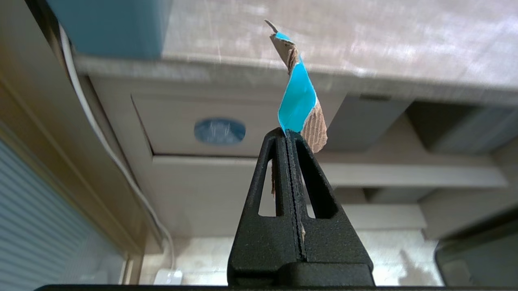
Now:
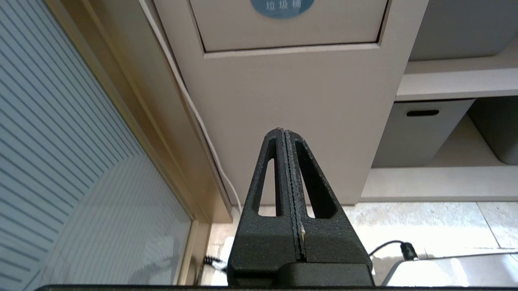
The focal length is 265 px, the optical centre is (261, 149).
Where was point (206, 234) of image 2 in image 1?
[139, 264]
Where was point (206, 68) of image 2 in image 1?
[153, 163]
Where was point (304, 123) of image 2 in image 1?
[228, 195]
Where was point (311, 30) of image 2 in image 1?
[237, 151]
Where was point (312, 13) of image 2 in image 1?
[239, 145]
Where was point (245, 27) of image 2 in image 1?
[189, 145]
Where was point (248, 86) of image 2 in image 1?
[187, 174]
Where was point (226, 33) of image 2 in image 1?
[173, 147]
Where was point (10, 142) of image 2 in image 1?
out of view
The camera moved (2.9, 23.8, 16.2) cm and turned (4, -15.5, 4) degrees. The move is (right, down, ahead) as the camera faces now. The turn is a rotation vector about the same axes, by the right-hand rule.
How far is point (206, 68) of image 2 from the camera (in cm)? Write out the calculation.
Match in image 1: (153, 163)
Lens distortion: small
Corrected for the turn = (153, 163) rotated by (-4, 15.5, -4) degrees = (231, 185)
Parallax in y = 185 - 68 = 117 px
Pixels from centre = 185 - 149 = 36 px
Depth = (focal length * move down - pixels from centre * move ahead) / parallax = (265 * 23.8 - 36 * 16.2) / 117 = (6307 - 583.2) / 117 = 5723.8 / 117 = 48.9 cm
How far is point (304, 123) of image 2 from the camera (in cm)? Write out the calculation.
Match in image 1: (228, 195)
Lens distortion: small
Corrected for the turn = (228, 195) rotated by (-4, 15.5, -4) degrees = (304, 214)
Parallax in y = 214 - 123 = 91 px
Pixels from centre = 214 - 149 = 65 px
Depth = (focal length * move down - pixels from centre * move ahead) / parallax = (265 * 23.8 - 65 * 16.2) / 91 = (6307 - 1053) / 91 = 5254 / 91 = 57.7 cm
